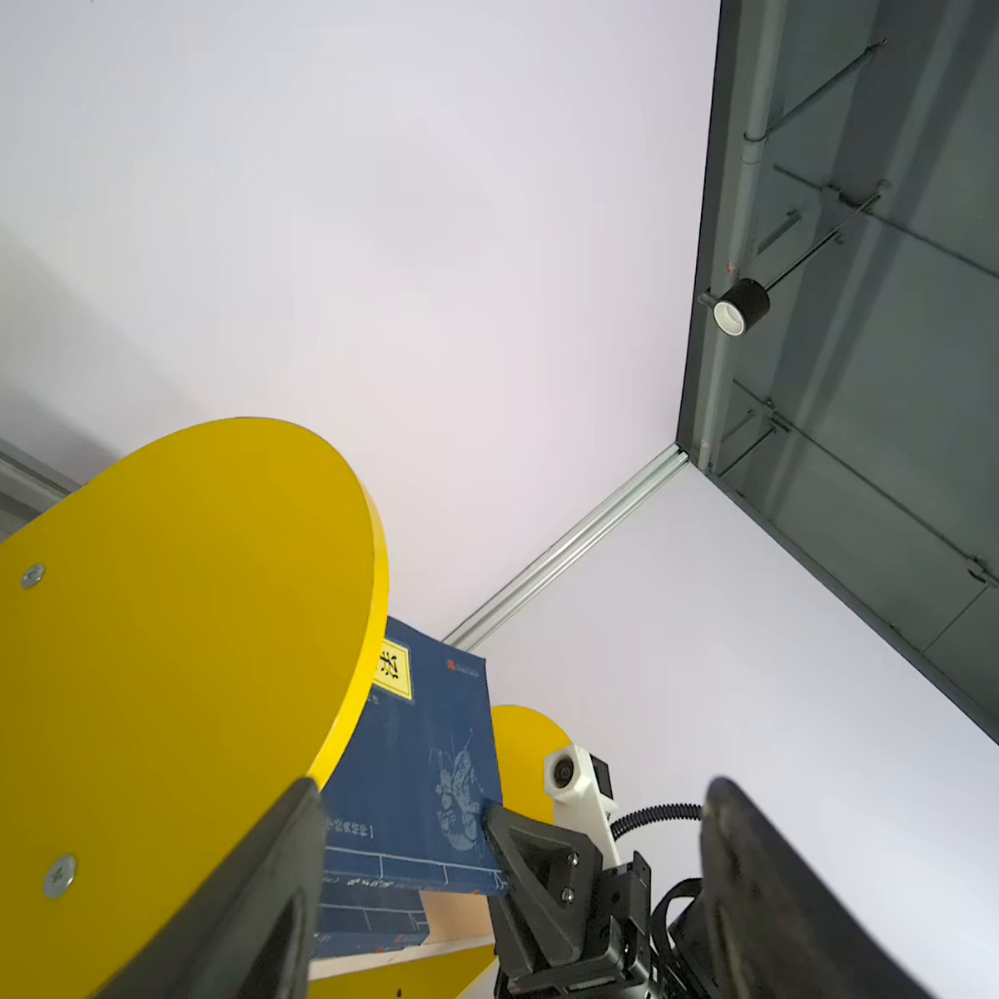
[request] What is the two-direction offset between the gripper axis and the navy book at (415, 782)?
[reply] left by 5.3 centimetres, down by 17.5 centimetres
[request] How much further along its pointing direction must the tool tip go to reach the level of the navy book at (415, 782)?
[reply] 14.1 centimetres
